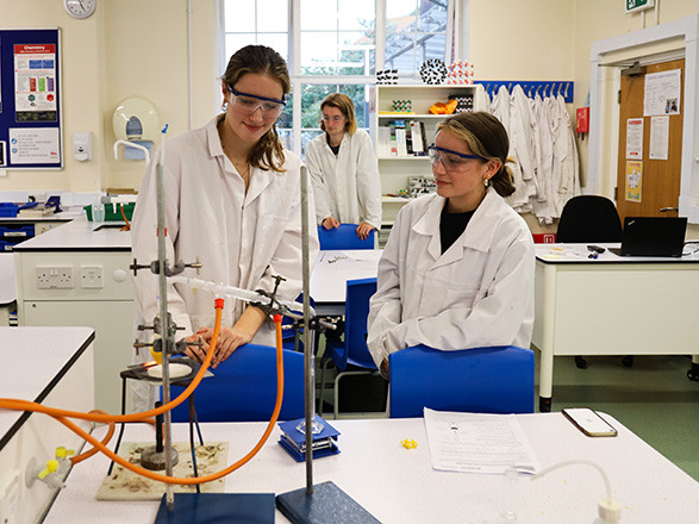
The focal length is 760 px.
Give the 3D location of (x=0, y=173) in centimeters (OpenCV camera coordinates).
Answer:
(-288, -73, 620)

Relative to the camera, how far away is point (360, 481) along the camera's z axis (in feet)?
4.64

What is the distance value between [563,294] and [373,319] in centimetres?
159

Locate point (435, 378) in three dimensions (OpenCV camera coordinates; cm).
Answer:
(21, 29, 189)

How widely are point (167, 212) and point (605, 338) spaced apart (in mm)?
2500

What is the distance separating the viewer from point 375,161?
5007mm

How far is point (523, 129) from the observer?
614cm

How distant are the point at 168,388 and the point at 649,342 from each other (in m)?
3.09

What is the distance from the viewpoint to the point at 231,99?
6.18ft

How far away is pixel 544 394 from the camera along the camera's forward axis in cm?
367

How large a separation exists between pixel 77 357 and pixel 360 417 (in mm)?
2111

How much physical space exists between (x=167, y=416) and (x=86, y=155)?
528cm

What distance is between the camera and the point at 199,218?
197 cm

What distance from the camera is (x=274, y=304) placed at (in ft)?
4.34

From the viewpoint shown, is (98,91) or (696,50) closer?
(696,50)

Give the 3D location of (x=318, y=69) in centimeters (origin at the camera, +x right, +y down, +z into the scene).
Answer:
(-27, -168, 659)

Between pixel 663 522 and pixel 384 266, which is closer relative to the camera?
pixel 663 522

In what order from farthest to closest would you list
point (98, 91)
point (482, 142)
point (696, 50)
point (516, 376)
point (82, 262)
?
point (98, 91) > point (696, 50) > point (82, 262) > point (482, 142) > point (516, 376)

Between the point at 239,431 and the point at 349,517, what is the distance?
0.44 m

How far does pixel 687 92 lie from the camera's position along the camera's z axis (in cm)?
450

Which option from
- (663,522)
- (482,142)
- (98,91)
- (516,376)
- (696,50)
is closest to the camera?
(663,522)

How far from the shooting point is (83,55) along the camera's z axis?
6031 millimetres

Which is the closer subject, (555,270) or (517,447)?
(517,447)
